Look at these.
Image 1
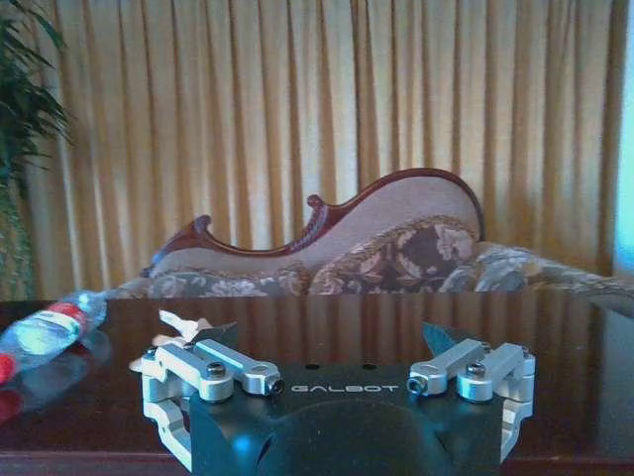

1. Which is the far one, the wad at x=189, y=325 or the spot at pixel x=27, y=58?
spot at pixel x=27, y=58
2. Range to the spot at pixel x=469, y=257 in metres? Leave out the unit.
1.58
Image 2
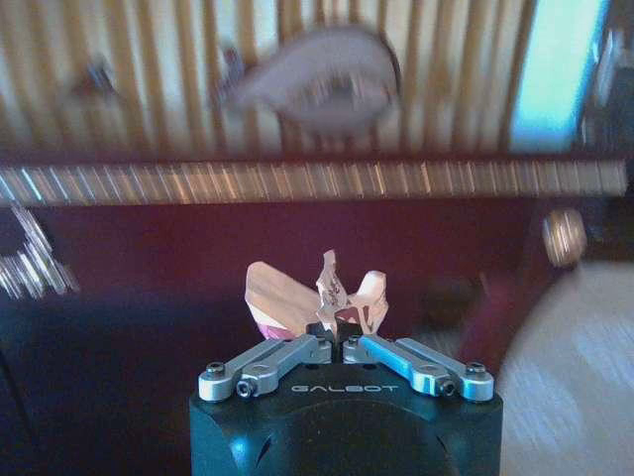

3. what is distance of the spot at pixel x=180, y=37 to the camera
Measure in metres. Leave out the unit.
2.13
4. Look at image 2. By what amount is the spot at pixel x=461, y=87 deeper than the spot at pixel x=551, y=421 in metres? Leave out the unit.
1.38
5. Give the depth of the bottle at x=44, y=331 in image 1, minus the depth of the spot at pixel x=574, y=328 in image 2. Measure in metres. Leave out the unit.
-0.95
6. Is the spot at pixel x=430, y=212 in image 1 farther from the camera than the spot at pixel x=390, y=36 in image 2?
No
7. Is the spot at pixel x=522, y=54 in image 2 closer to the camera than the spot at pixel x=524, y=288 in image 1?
No
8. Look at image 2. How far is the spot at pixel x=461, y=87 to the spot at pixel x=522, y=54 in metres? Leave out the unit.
0.41
